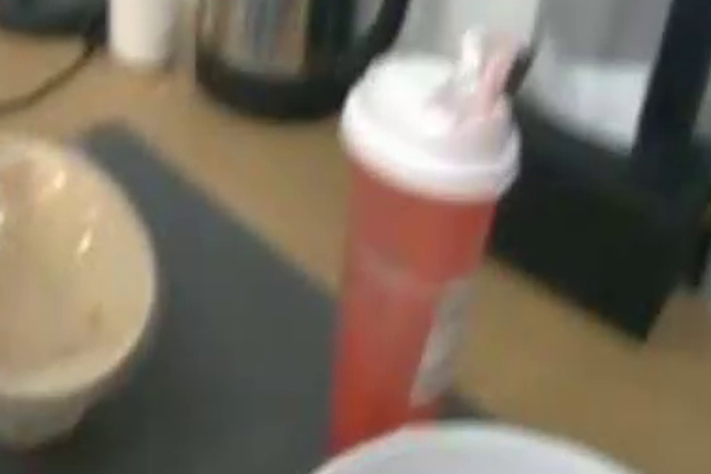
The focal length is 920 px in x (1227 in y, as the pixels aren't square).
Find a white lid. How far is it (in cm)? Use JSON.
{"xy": [427, 117], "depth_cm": 43.8}
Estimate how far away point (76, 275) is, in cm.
59.9
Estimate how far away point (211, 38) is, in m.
0.865
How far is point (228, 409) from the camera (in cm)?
57.8
